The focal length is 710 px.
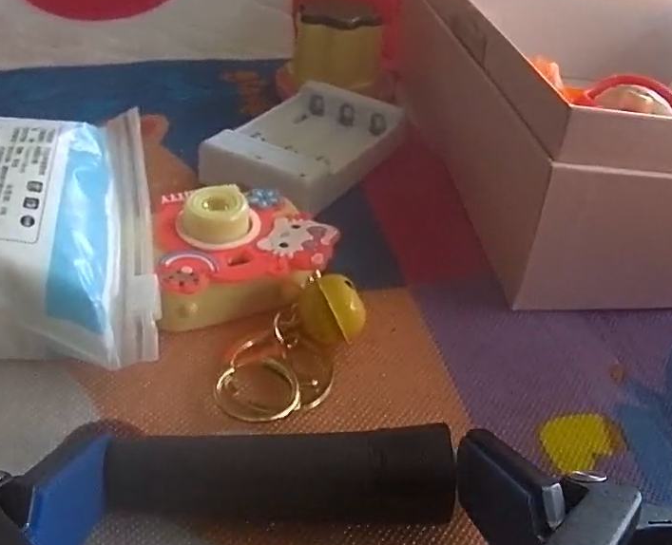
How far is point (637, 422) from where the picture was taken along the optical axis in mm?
185

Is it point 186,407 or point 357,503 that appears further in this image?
point 186,407

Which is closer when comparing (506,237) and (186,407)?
(186,407)

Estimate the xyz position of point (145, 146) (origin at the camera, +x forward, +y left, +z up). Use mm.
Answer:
(282, 78, 52)

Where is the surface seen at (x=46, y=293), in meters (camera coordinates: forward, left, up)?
(0.165, 0.071, -0.005)

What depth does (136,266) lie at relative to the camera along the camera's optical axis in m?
0.19

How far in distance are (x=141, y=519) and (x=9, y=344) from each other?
63mm

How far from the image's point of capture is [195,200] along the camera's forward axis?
20.5 cm

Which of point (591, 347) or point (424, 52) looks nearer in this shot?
point (591, 347)

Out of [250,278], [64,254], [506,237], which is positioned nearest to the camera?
[64,254]

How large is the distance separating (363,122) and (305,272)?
112mm

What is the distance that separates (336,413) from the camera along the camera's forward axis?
181 mm

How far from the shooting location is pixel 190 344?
0.641 ft

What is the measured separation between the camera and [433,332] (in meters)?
0.21

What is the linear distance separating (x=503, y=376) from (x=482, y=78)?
0.341ft

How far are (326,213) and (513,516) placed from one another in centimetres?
16.0

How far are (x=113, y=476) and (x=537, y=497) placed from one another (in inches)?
3.19

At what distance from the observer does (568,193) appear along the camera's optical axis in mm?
192

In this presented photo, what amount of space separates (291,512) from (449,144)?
180 millimetres

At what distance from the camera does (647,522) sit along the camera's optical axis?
0.09 m

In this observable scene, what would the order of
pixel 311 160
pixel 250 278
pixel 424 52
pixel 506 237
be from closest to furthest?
pixel 250 278, pixel 506 237, pixel 311 160, pixel 424 52

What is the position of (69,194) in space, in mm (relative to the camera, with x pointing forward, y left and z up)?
(183, 72, 21)

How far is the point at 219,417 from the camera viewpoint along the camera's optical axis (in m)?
0.18
